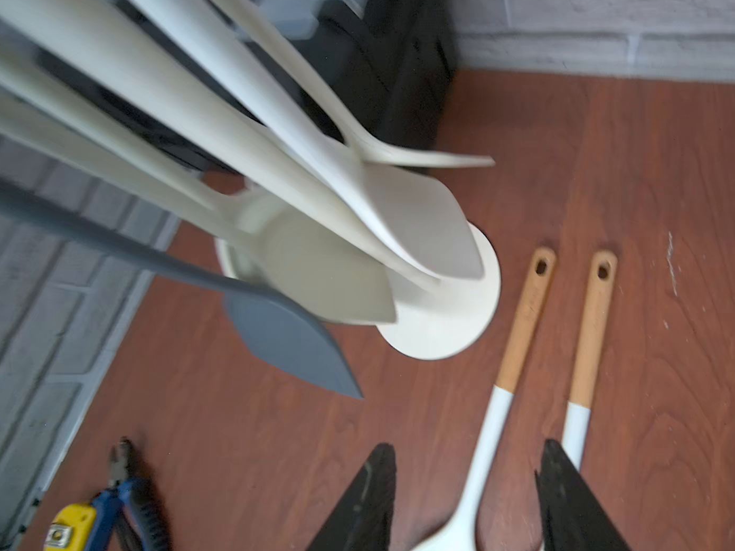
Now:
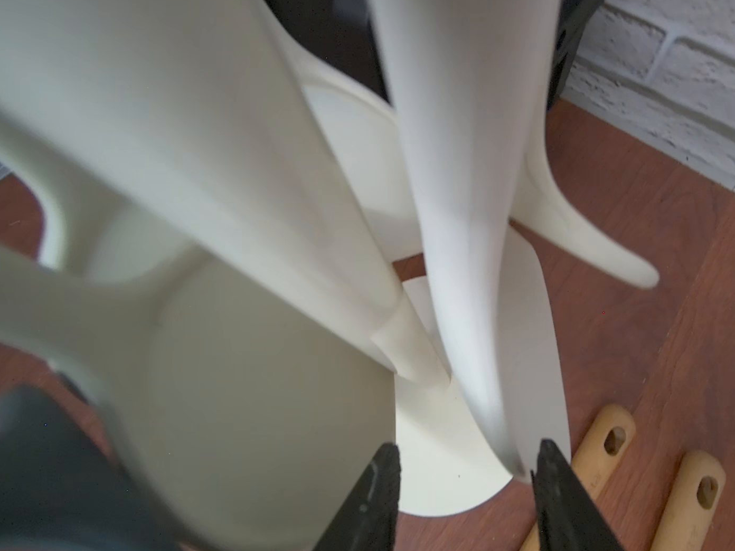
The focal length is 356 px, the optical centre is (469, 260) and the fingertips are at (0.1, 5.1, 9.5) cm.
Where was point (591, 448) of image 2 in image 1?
[529, 277]
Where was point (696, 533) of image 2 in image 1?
[602, 296]
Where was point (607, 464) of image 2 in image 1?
[541, 282]
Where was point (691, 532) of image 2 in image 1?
[599, 296]
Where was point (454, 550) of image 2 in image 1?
[471, 367]
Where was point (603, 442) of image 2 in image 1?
[535, 270]
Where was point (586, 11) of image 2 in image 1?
[433, 5]
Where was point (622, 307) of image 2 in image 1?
[535, 188]
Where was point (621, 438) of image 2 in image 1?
[545, 263]
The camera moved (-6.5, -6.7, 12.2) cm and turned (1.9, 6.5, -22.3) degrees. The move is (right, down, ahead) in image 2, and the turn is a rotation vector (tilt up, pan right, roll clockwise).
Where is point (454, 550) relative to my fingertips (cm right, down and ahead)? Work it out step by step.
Match in image 1: (471, 367)
Lens distortion: small
Without the rotation = (471, 367) rotated by (-1.9, -6.5, 22.3) degrees = (387, 366)
Parallax in y = 366 - 550 = -184 px
Pixels from centre = 366 - 260 = 106 px
Depth = (focal length × move down - pixels from centre × move ahead) / parallax = (356 × (-6.7) - 106 × 12.2) / (-184) = (-2385.2 - 1293.2) / (-184) = -3678.4 / (-184) = 20.0 cm
Right of the camera ≈ -0.8 cm
Down from the camera ≈ 15.2 cm
Offset = (right, down, depth) - fingertips = (-0.8, 15.2, 20.0) - (0.1, 5.1, 9.5) = (-0.9, 10.1, 10.5) cm
Between the fingers? no
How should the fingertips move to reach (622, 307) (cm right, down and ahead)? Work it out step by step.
Match in image 1: (535, 188)
Lens distortion: small
Without the rotation = (535, 188) rotated by (-1.9, -6.5, 22.3) degrees = (514, 223)
Parallax in x = 514 - 622 = -108 px
Pixels from centre = 514 - 469 = 45 px
Depth = (focal length × move right - pixels from centre × move ahead) / parallax = (356 × (-6.5) - 45 × 12.2) / (-108) = (-2314 - 549) / (-108) = -2863 / (-108) = 26.5 cm
Right of the camera ≈ 11.5 cm
Down from the camera ≈ 3.3 cm
Offset = (right, down, depth) - fingertips = (11.5, 3.3, 26.5) - (0.1, 5.1, 9.5) = (11.4, -1.8, 17.0) cm
Between the fingers? no
